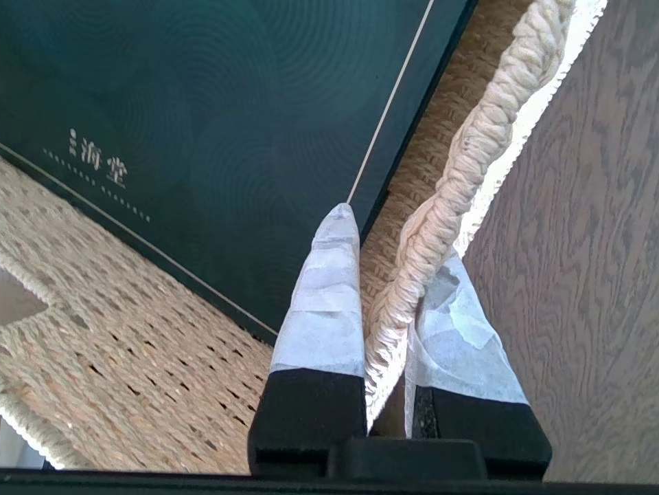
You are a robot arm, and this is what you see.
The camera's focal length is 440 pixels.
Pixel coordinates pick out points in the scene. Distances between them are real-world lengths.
<question>How much is the distance from the spot at pixel column 75, row 111 to the spot at pixel column 152, row 42?</question>
<answer>2.7 inches</answer>
<question>Measure how far the spot at pixel column 228, row 148 and the spot at pixel column 157, row 119 are from each other.</question>
<answer>1.7 inches</answer>
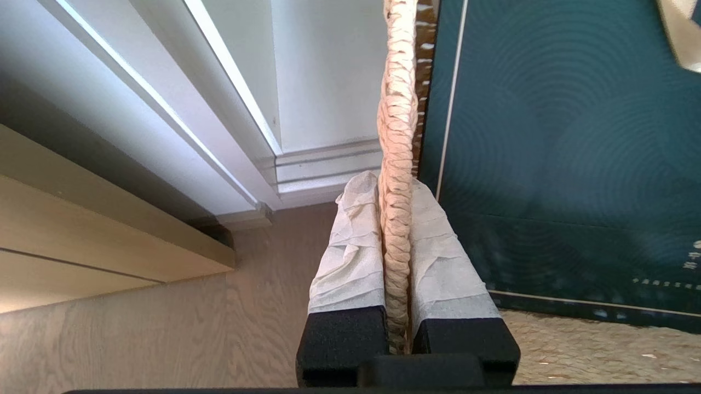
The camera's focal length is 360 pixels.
<question>How much is the distance from the spot at pixel column 287, row 261 to the spot at pixel column 241, row 321?</question>
<answer>6.1 inches</answer>
<question>Measure how far the spot at pixel column 243, row 323 and the spot at pixel column 196, row 252 are from each other.</question>
<answer>8.4 inches</answer>
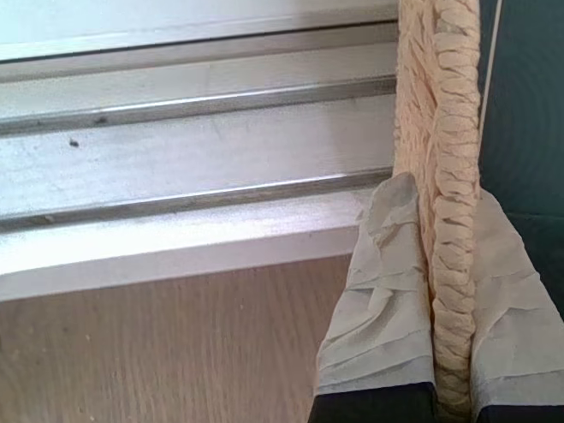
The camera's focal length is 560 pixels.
<question>How much is the distance from the spot at pixel column 331, row 164 to the spot at pixel column 280, row 348?</question>
<answer>6.3 inches</answer>
<question>Measure how far the spot at pixel column 107, row 112 and the spot at pixel column 338, row 157 are from each other.</question>
<answer>3.7 inches</answer>
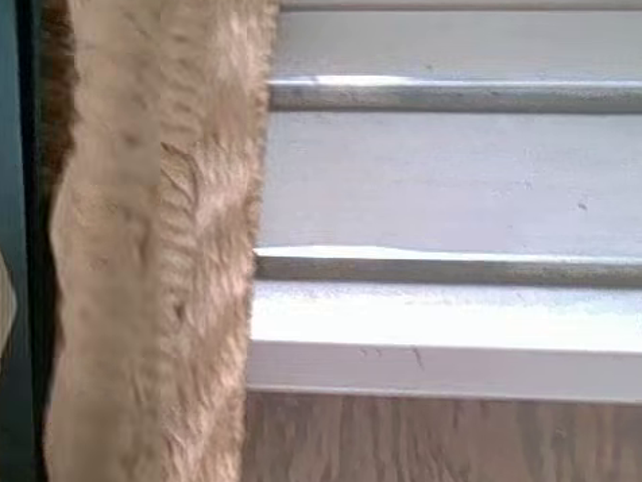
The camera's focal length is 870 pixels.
<question>How much is the distance from the spot at pixel column 456, row 439 to the spot at pixel column 403, row 361?</question>
<answer>3.3 inches</answer>
<question>Measure how far the spot at pixel column 528, row 164 and the spot at pixel column 324, row 432 are from each other.</question>
<answer>4.9 inches</answer>
